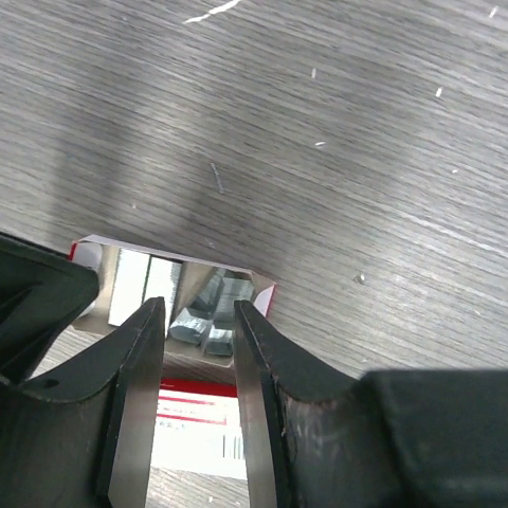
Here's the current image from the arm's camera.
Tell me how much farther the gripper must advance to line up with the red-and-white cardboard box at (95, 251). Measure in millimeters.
30mm.

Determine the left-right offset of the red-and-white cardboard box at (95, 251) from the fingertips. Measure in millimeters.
Left: 42mm.

